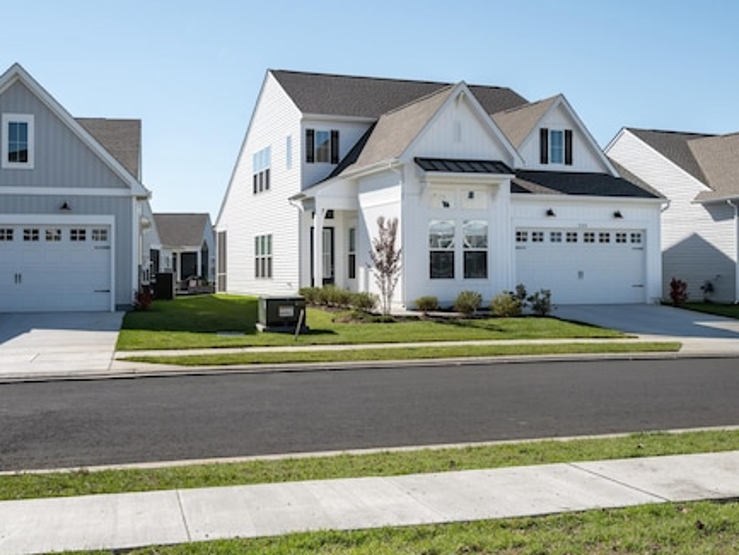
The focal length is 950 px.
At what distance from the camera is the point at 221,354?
1924 centimetres

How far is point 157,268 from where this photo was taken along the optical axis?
67.0 meters

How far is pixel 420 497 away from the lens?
779 centimetres

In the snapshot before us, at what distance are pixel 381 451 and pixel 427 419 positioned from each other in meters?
2.25

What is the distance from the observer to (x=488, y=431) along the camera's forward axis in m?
11.3

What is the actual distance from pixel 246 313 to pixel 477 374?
1431 cm

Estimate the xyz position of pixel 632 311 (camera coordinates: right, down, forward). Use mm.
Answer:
(8489, 1110, 30172)

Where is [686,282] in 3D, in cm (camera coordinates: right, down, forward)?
(1232, 21, 3609)

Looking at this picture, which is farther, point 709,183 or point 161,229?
point 161,229

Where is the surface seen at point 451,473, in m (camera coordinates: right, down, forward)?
(0.75, 1.79, 8.68)

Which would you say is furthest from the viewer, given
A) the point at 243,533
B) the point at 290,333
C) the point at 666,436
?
the point at 290,333

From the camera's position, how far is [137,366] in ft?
57.4

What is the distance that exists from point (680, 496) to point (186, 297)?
34.0m

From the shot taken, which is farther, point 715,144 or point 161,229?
point 161,229

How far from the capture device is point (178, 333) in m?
22.9

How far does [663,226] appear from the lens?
37.9m

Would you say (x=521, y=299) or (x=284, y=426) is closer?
(x=284, y=426)

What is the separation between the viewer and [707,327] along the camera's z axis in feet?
87.9

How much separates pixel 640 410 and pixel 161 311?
1912cm

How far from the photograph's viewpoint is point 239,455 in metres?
9.99

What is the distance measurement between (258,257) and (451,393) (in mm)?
26851

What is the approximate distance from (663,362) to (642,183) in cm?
1717

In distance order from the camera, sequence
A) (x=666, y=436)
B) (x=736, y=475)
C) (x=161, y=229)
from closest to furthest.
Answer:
(x=736, y=475) < (x=666, y=436) < (x=161, y=229)
